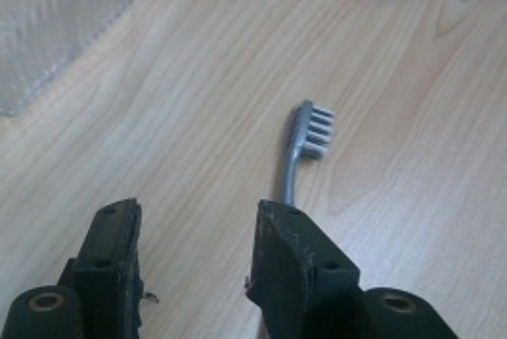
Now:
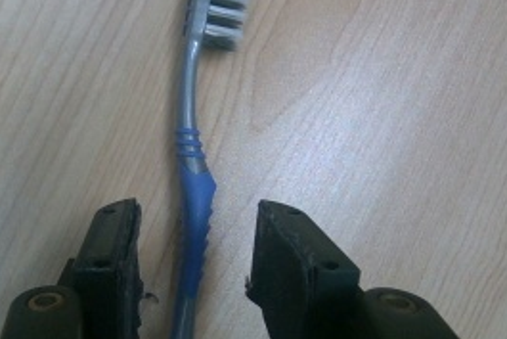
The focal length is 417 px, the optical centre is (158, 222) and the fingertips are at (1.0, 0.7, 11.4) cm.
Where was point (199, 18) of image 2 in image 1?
[301, 136]
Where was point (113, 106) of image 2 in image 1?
[235, 184]
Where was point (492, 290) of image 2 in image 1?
out of view
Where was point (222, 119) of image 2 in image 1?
[309, 202]
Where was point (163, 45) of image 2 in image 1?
[272, 151]
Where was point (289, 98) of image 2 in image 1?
[355, 196]
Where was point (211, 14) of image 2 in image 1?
[308, 135]
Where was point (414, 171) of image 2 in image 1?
[446, 257]
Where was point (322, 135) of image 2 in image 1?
[378, 222]
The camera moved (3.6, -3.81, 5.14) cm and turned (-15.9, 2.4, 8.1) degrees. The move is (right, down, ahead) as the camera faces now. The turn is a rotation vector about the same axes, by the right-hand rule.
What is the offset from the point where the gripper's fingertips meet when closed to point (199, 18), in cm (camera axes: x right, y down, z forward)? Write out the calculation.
Match in image 1: (301, 136)
Lens distortion: small
Corrected for the turn = (301, 136) rotated by (15.9, -2.4, -8.1) degrees = (273, -14)
Shift in x = 273 − 199 = 74 px
Pixels from centre = 273 − 158 = 115 px
Depth = (focal length × move right − pixels from centre × move ahead) / shift = (417 × 3.6 − 115 × 5.14) / 74 = (1501.2 − 591.1) / 74 = 910.1 / 74 = 12.3 cm
Right of the camera = (x − centre x) × depth / focal length = (199 − 158) × 12.3 / 417 = 1.2 cm
Down from the camera = (y − centre y) × depth / focal length = (18 − 222) × 12.3 / 417 = -6.0 cm
Offset = (right, down, depth) − fingertips = (1.2, -6.0, 12.3) − (1.0, 0.7, 11.4) = (0.2, -6.7, 0.9) cm
Would closing now pinch that exact spot? no
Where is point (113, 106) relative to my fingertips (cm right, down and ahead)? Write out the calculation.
Match in image 1: (235, 184)
Lens distortion: small
Corrected for the turn = (235, 184) rotated by (15.9, -2.4, -8.1) degrees = (207, 52)
Shift in x = 207 − 113 = 94 px
Pixels from centre = 207 − 158 = 49 px
Depth = (focal length × move right − pixels from centre × move ahead) / shift = (417 × 3.6 − 49 × 5.14) / 94 = (1501.2 − 251.86) / 94 = 1249.34 / 94 = 13.3 cm
Right of the camera = (x − centre x) × depth / focal length = (113 − 158) × 13.3 / 417 = -1.4 cm
Down from the camera = (y − centre y) × depth / focal length = (106 − 222) × 13.3 / 417 = -3.7 cm
Offset = (right, down, depth) − fingertips = (-1.4, -3.7, 13.3) − (1.0, 0.7, 11.4) = (-2.4, -4.4, 1.9) cm
Would closing now pinch that exact spot? no
